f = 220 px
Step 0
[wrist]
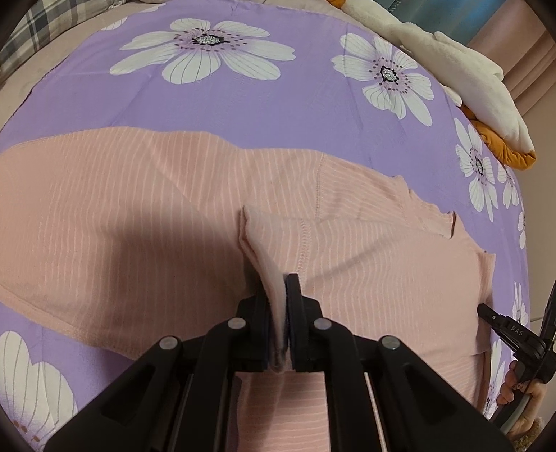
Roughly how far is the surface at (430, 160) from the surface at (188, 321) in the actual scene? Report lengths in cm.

35.7 cm

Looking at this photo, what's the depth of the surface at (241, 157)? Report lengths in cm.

14.8 cm

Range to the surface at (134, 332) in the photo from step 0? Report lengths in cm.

8.6 cm

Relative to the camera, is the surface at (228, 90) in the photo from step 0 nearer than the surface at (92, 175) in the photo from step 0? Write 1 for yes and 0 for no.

0

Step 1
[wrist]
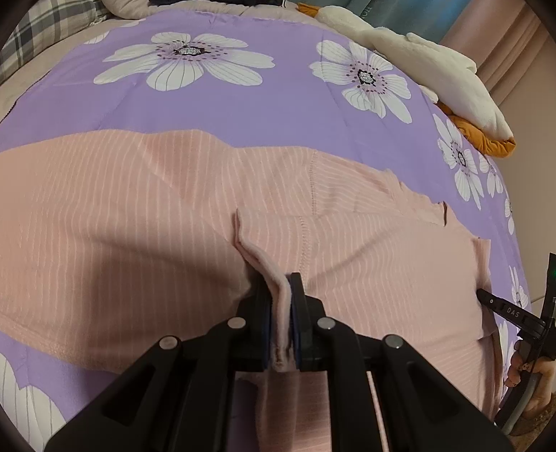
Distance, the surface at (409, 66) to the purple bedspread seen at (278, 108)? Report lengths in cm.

57.4 cm

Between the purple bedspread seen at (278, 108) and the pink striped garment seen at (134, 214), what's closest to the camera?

The pink striped garment

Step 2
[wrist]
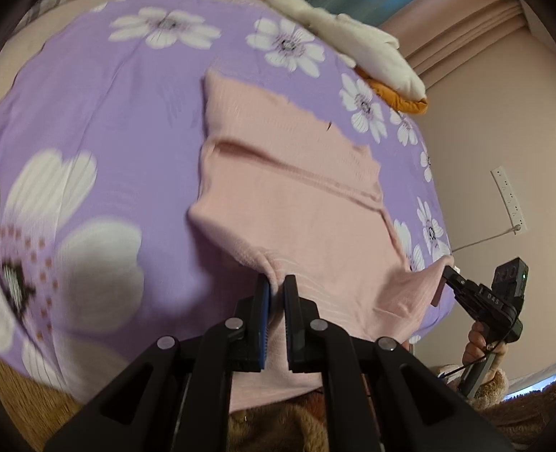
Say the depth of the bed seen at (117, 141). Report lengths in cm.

15.5 cm

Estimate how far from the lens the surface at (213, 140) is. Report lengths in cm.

20.4 cm

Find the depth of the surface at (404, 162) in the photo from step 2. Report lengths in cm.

66.9 cm

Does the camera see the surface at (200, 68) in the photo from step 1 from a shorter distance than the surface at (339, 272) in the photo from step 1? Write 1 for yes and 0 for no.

0

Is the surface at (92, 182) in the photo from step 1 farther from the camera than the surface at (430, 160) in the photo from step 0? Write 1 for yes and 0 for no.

0

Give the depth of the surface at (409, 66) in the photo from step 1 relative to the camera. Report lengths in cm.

43.8 cm

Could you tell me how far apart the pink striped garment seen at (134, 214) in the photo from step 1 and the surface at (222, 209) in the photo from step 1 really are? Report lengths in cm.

4.8 cm

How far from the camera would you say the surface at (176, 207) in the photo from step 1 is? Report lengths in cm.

10.4 cm

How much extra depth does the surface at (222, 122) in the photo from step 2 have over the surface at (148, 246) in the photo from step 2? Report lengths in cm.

6.0 cm

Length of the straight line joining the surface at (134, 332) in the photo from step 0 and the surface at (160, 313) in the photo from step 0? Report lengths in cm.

1.9 cm

